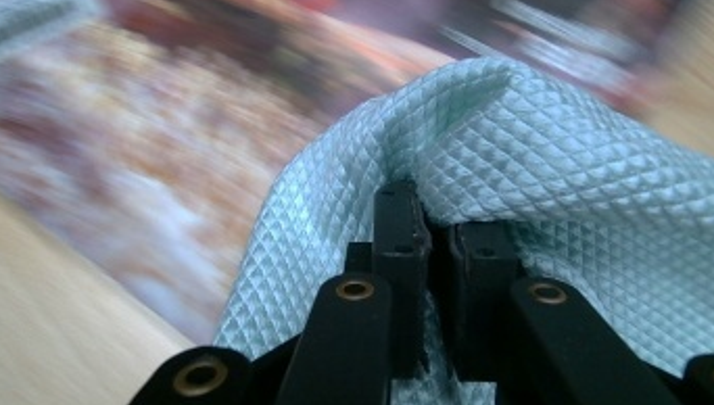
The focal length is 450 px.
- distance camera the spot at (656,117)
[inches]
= 5.1
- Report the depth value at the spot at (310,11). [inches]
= 5.7
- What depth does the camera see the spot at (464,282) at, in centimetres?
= 7.5
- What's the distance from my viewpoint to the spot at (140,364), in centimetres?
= 11.5
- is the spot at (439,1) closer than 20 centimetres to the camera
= yes
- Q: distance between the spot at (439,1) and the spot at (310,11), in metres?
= 0.042
